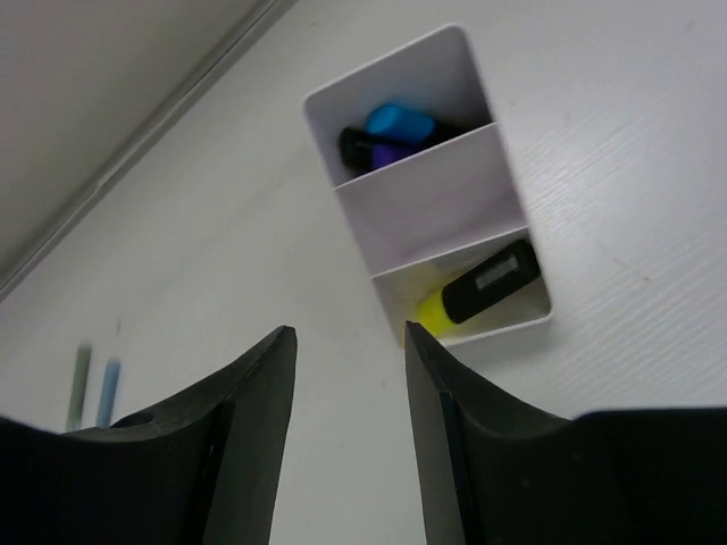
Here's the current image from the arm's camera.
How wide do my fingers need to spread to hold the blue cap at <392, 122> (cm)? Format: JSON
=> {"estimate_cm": 1.8}
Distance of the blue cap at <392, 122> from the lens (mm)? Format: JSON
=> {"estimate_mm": 254}
